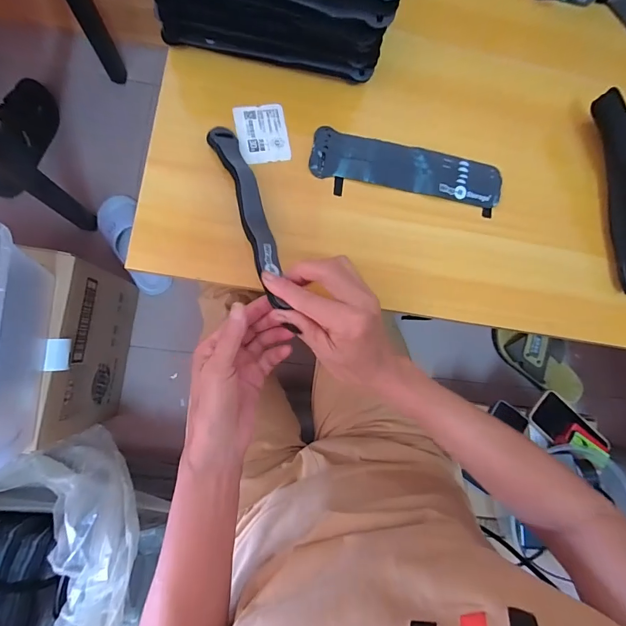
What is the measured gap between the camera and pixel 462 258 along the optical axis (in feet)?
1.25

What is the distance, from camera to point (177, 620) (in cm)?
27.3

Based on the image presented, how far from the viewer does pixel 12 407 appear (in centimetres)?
44.8

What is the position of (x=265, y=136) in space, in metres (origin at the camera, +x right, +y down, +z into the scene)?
(-0.046, -0.175, 0.372)

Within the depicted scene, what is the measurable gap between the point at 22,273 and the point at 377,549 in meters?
0.47

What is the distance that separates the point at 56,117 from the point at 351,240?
87.7 cm

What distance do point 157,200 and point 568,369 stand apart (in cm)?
94.9

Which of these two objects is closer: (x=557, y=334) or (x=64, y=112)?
(x=557, y=334)

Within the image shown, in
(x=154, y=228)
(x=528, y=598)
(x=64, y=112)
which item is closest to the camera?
(x=528, y=598)

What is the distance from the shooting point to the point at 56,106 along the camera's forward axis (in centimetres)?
86.0

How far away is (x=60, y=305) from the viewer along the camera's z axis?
539mm

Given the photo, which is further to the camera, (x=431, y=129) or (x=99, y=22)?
(x=99, y=22)

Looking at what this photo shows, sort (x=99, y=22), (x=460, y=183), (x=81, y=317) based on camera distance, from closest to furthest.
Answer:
(x=460, y=183)
(x=81, y=317)
(x=99, y=22)

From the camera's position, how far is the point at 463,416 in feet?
1.03

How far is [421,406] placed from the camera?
12.11 inches

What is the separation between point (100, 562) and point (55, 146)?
2.684ft

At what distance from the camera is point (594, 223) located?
16.48 inches

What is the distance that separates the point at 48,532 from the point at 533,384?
3.212 feet

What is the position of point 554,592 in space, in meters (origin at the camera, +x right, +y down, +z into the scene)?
(0.157, 0.181, 0.243)

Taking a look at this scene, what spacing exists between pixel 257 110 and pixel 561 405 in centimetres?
73.6

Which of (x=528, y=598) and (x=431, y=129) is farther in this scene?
(x=431, y=129)

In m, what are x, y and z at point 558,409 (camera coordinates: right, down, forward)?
(0.471, 0.185, 0.718)

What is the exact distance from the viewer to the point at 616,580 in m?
0.25
